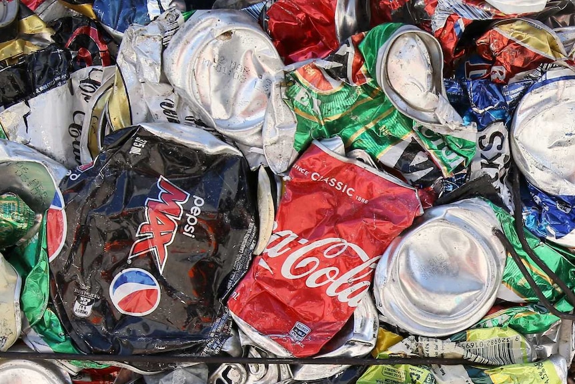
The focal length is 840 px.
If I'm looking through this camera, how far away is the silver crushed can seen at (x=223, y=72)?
407 mm

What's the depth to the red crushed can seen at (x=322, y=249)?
396 mm

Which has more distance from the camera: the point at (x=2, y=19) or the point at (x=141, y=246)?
the point at (x=2, y=19)

